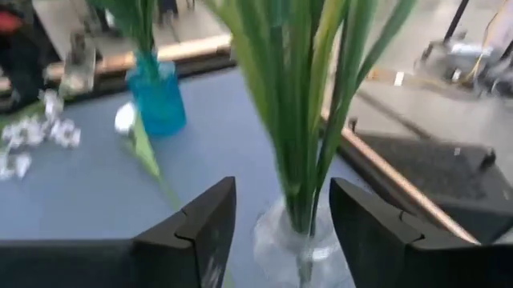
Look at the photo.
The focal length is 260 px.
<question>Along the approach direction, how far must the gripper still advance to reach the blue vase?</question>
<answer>Ignoring sideways offset, the blue vase is ahead of the fingertips along the gripper's pointing direction by 23.5 cm.</answer>
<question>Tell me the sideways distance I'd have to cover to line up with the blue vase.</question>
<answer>Measured left/right from the fingertips, the blue vase sits 14.6 cm left.</answer>
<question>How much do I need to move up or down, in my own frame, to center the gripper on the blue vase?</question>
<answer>To line the gripper up with the blue vase in its own frame, it must move 1.8 cm up.</answer>
